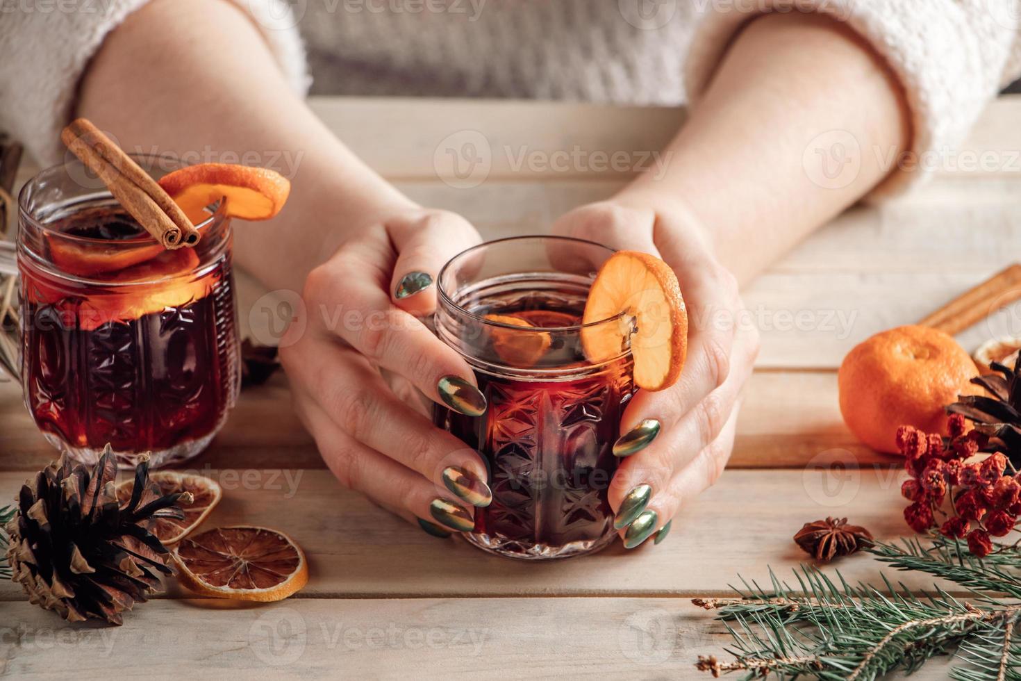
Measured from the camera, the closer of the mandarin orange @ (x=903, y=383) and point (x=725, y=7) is the mandarin orange @ (x=903, y=383).
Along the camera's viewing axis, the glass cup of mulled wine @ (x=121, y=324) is 53.6 centimeters out.
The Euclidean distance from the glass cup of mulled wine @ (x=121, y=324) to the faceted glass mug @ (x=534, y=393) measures 14.9 centimeters.
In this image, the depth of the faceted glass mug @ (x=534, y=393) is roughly 51.5 centimeters.
